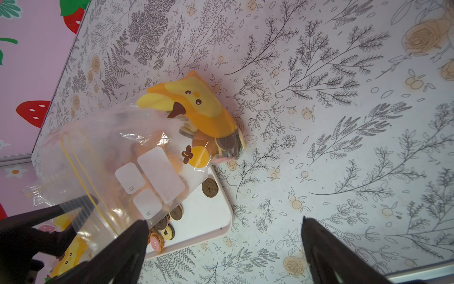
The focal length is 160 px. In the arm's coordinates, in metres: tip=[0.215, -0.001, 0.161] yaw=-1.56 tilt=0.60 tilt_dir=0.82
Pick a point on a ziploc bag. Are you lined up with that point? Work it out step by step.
Ziploc bag: pixel (133, 156)
Going straight down, the gripper lands at: (272, 169)
Error right in the picture ≈ -0.124 m
Error up in the picture ≈ 0.028 m
Picture right, in the arm's axes = (cos(yaw), sin(yaw)) = (cos(-1.56), sin(-1.56)) = (0.011, -1.000)
Picture up, in the arm's axes = (-sin(yaw), cos(yaw)) = (1.000, 0.011)
Move = error right × picture right + error up × picture up = -0.124 × (0.011, -1.000) + 0.028 × (1.000, 0.011) = (0.027, 0.124) m
New position = tip + move = (0.215, -0.001) + (0.027, 0.124) = (0.242, 0.123) m
Distance to move = √(0.027² + 0.124²) = 0.127 m
Lined up (within 0.02 m)? 0.127 ≥ 0.02, so no
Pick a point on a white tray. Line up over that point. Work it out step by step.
White tray: pixel (205, 222)
Going straight down, the gripper lands at: (272, 169)
Error right in the picture ≈ -0.117 m
Error up in the picture ≈ -0.105 m
Picture right, in the arm's axes = (cos(yaw), sin(yaw)) = (cos(-1.56), sin(-1.56)) = (0.011, -1.000)
Picture up, in the arm's axes = (-sin(yaw), cos(yaw)) = (1.000, 0.011)
Move = error right × picture right + error up × picture up = -0.117 × (0.011, -1.000) + (-0.105) × (1.000, 0.011) = (-0.106, 0.116) m
New position = tip + move = (0.215, -0.001) + (-0.106, 0.116) = (0.109, 0.115) m
Distance to move = √((-0.106)² + 0.116²) = 0.157 m
Lined up already (within 0.02 m)? 0.157 ≥ 0.02, so no
